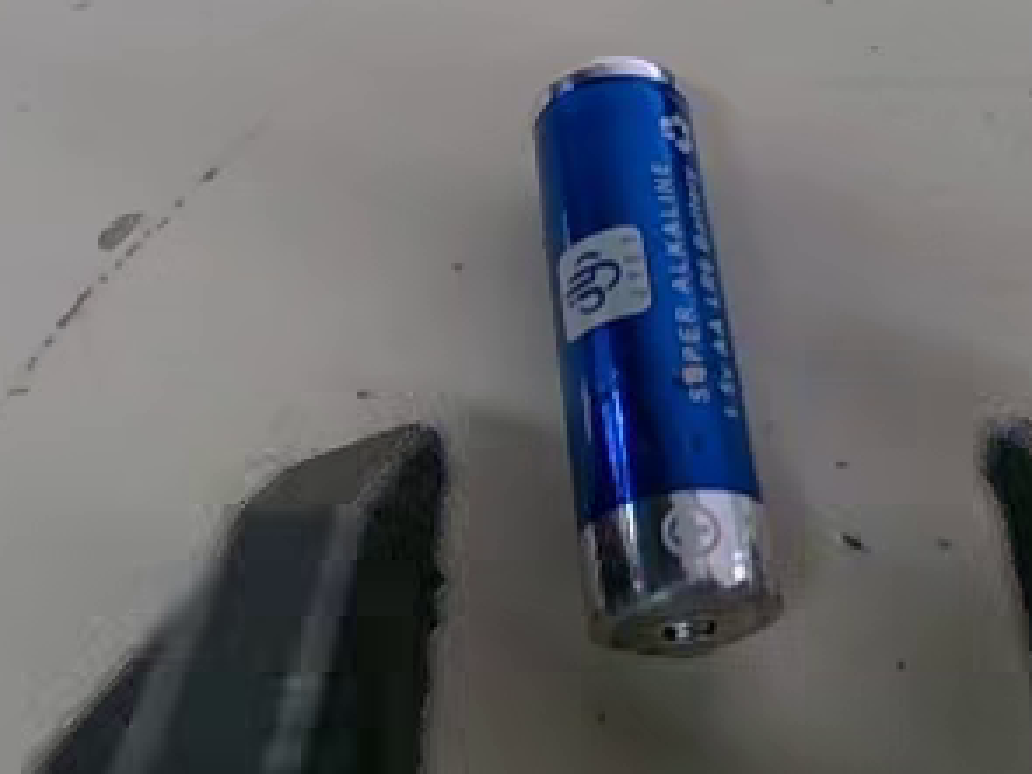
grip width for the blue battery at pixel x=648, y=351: 0.013m.
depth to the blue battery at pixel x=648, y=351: 0.103m.
